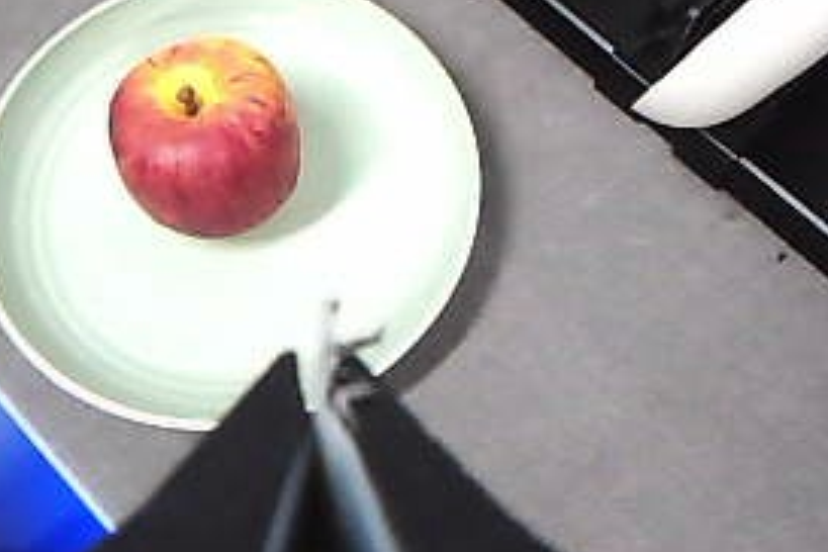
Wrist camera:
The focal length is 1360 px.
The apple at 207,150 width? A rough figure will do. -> It measures about 3 in.
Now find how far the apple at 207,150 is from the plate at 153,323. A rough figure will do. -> Somewhere around 3 in.
